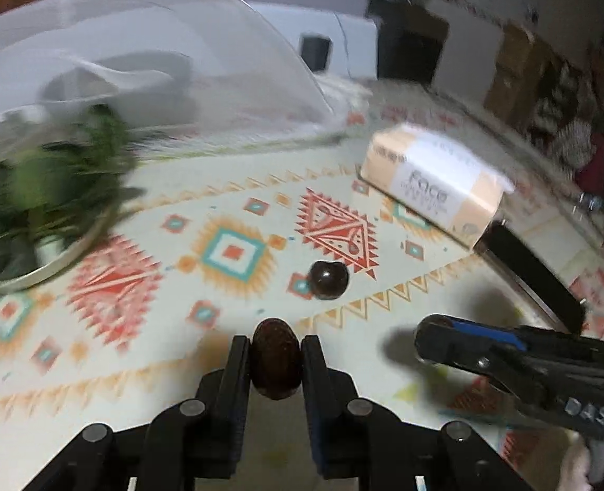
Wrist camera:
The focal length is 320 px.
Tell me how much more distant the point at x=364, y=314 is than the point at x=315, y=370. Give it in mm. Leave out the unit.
123
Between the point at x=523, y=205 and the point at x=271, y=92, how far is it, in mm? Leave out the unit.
376
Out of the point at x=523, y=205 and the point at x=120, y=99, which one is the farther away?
point at x=523, y=205
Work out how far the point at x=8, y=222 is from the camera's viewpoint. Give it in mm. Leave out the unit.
159
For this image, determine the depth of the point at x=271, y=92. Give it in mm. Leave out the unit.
326
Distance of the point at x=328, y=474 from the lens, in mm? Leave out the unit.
64
